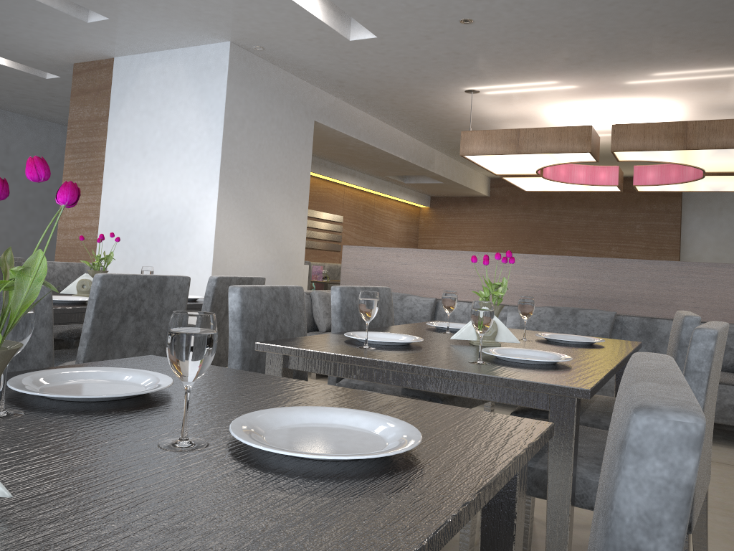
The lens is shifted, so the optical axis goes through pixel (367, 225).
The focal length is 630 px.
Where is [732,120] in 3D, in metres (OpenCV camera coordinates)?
(2.75, -0.79, 4.77)

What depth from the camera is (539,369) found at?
4.58 ft

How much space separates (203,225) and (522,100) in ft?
10.4

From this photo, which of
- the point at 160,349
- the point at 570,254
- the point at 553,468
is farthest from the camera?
the point at 570,254

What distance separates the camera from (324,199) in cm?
861

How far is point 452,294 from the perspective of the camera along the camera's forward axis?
6.77ft

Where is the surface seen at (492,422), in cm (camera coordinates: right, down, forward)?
(17, 27, 86)

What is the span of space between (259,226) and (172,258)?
0.74 metres

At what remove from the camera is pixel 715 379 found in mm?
1339

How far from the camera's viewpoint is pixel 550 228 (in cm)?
1043

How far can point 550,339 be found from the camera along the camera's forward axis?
2.02 meters

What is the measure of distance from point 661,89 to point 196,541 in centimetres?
577

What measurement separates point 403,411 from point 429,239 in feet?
34.7

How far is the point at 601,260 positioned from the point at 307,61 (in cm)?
280

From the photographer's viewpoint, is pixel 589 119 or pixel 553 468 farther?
pixel 589 119

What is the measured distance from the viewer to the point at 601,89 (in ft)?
18.1

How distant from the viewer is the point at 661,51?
178 inches

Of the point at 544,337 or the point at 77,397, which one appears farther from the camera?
the point at 544,337

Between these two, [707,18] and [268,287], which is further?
[707,18]

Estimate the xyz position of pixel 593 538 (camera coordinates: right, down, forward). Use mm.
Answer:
(155, 214, 434)

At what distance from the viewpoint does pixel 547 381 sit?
1239 mm

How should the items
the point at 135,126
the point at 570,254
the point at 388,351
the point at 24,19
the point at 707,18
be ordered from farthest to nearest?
the point at 570,254
the point at 135,126
the point at 24,19
the point at 707,18
the point at 388,351

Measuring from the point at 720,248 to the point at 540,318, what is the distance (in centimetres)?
683
